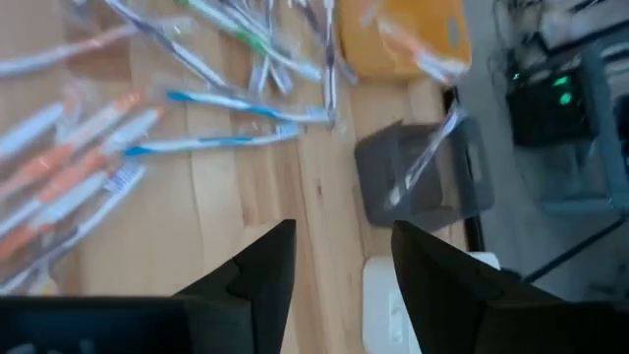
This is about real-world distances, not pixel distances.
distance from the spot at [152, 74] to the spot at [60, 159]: 11 centimeters.
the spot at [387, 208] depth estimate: 39 centimeters.
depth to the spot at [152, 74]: 30 centimeters.
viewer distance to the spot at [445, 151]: 52 centimeters.
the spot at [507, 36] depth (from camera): 283 centimeters.
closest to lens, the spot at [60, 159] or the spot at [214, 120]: The spot at [60, 159].
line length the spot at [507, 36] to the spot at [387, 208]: 322 centimeters.
